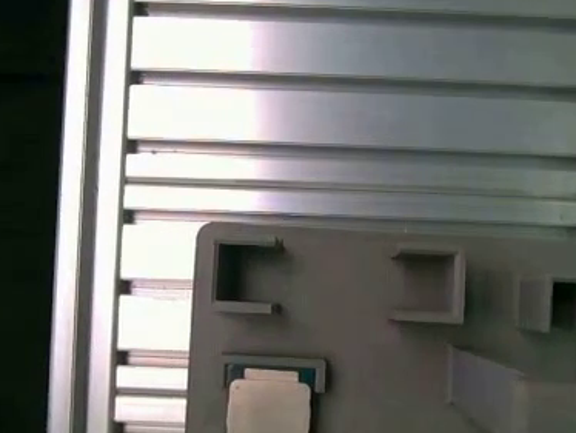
Pixel (516, 412) is how far from the camera? Roughly is fine.
~19 centimetres
In this image, is pixel (119, 111) over 20 centimetres away from the camera? Answer yes or no.
yes
From the camera, how far is pixel (14, 247)? Roughly is fine.
~121 centimetres
Pixel (39, 248) is how far from the camera? Roughly is fine.
~121 centimetres
From where the camera stands, is pixel (396, 17) or pixel (42, 262) closer?
pixel (396, 17)
Pixel (13, 410) — depth? Roughly is fine.
~117 centimetres
